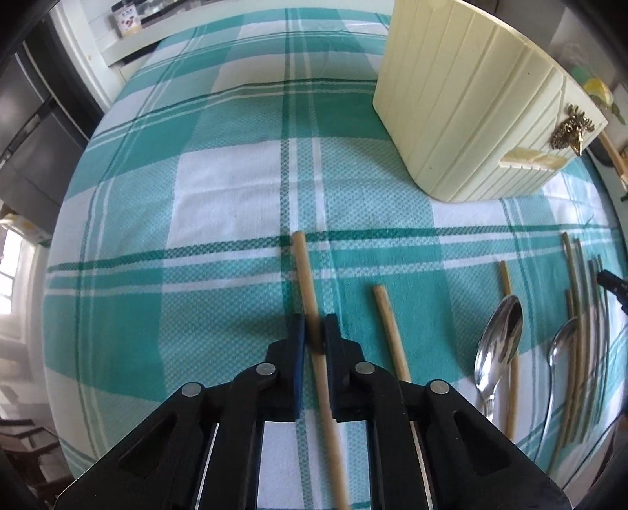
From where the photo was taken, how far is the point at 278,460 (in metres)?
0.101

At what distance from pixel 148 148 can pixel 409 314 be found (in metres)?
0.247

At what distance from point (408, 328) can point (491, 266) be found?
0.263 feet

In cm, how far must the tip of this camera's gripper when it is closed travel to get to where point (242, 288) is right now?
4.3

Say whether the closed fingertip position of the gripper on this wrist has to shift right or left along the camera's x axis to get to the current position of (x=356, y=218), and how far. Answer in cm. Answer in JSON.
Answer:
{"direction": "right", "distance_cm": 2.7}

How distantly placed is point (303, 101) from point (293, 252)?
142 mm

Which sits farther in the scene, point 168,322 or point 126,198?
point 126,198

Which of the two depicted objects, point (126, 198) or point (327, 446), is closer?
point (327, 446)

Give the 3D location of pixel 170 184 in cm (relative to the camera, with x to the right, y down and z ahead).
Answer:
(-10.6, -5.6, 15.3)

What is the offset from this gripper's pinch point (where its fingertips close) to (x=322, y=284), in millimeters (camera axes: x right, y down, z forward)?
(6, -21, 2)

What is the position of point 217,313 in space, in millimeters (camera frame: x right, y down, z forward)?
(-53, 30, 127)

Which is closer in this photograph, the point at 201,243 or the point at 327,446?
the point at 327,446

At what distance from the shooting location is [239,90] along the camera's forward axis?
18.8 centimetres

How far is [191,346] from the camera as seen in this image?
121 millimetres

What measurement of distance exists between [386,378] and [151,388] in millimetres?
137

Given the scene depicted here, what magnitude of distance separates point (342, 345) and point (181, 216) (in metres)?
0.130

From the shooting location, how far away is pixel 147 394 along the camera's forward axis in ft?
0.359

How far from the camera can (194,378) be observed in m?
0.115

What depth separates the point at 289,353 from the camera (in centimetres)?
9.1

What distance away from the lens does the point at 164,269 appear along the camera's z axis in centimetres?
13.4

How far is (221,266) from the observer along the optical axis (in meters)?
0.135

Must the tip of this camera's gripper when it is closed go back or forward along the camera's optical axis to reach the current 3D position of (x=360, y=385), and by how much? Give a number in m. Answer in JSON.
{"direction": "back", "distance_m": 0.056}

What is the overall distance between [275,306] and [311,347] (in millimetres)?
29

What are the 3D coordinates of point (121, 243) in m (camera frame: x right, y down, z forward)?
(-0.142, -0.012, 0.139)

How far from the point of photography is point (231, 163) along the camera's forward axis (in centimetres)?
15.8
